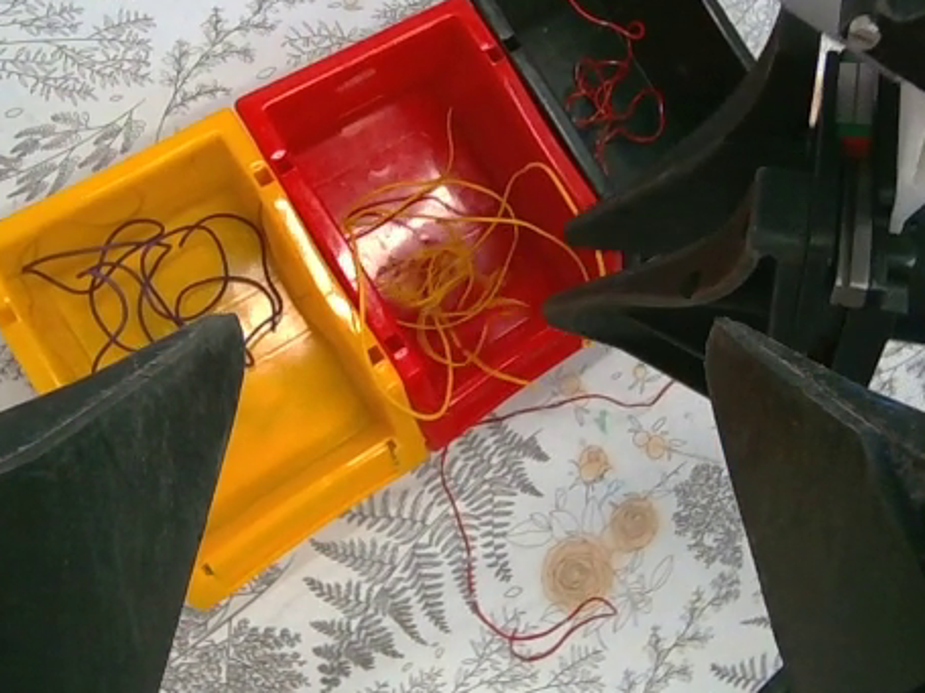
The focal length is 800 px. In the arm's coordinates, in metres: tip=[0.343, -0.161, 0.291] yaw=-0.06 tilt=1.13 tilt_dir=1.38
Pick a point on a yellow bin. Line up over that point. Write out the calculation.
Yellow bin: pixel (324, 435)
Where the gripper would land: (336, 397)
Offset right in the picture ≈ -0.005 m
Offset up in the picture ≈ -0.019 m
Picture right, in the arm's axes = (cos(yaw), sin(yaw)) = (cos(-0.06), sin(-0.06)) = (0.998, -0.060)
Picture up, in the arm's axes = (-sin(yaw), cos(yaw)) = (0.060, 0.998)
Move = offset right * picture right + offset up * picture up = -0.005 * (0.998, -0.060) + (-0.019) * (0.060, 0.998) = (-0.006, -0.019) m
Goal = tip + move = (0.343, -0.161) + (-0.006, -0.019) = (0.337, -0.180) m
Length of the move = sqrt((-0.006)^2 + (-0.019)^2) = 0.01992 m
Lined up already (within 0.02 m)? 0.01992 < 0.02, so yes
